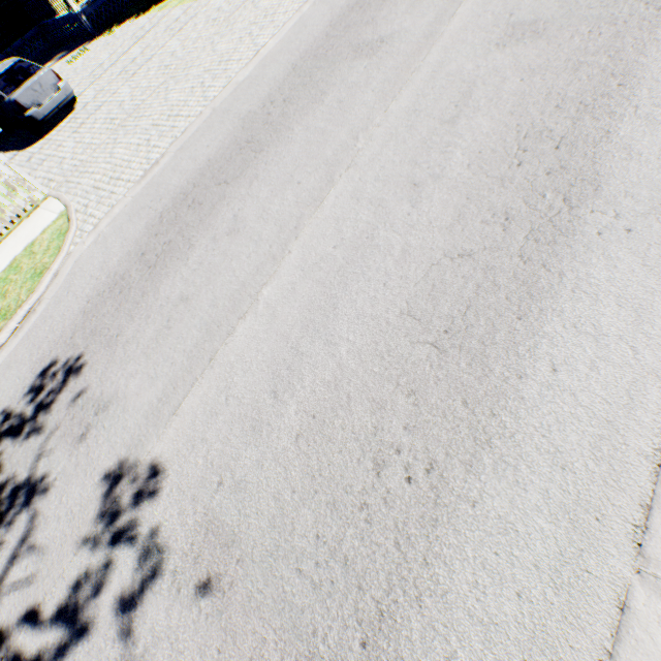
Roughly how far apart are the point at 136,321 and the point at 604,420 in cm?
551

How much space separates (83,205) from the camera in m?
7.34

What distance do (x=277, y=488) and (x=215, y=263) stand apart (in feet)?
10.7

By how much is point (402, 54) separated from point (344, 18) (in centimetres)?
278

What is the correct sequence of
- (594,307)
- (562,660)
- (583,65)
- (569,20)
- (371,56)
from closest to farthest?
(562,660), (594,307), (583,65), (569,20), (371,56)

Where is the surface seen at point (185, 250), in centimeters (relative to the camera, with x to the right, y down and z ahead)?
(-232, -128, 527)

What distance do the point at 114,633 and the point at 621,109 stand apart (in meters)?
7.42

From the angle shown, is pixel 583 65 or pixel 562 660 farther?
pixel 583 65

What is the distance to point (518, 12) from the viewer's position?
5316mm

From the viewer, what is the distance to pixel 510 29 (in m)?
5.18

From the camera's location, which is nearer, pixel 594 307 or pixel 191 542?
pixel 594 307

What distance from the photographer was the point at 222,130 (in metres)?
6.83

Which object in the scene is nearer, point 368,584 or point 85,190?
point 368,584

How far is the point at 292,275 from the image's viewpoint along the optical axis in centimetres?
424

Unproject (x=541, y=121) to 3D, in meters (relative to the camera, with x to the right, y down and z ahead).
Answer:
(2.61, -2.58, 4.08)

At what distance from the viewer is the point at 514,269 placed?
329 centimetres

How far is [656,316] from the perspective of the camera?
2.70 meters

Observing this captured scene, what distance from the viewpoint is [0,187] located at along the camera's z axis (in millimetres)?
7629

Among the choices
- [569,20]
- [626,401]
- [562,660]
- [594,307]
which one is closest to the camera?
[562,660]

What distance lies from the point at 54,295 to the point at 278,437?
5.50 meters

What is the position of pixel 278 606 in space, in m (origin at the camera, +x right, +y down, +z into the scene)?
(-0.41, 2.19, 2.62)

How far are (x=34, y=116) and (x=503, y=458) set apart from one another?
15.5 meters

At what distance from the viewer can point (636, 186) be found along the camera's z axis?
10.8 ft
